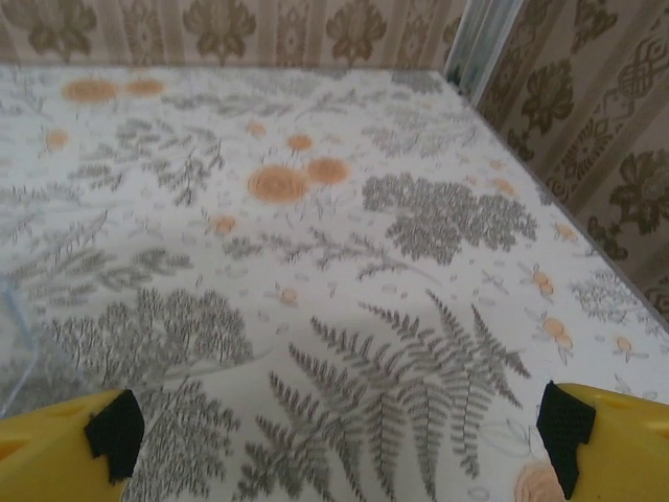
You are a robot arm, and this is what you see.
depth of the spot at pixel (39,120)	291 millimeters.
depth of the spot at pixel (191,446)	168 millimeters.
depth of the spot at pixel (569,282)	267 millimeters.
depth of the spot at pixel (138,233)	237 millimeters.
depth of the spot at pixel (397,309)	231 millimeters.
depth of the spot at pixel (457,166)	334 millimeters.
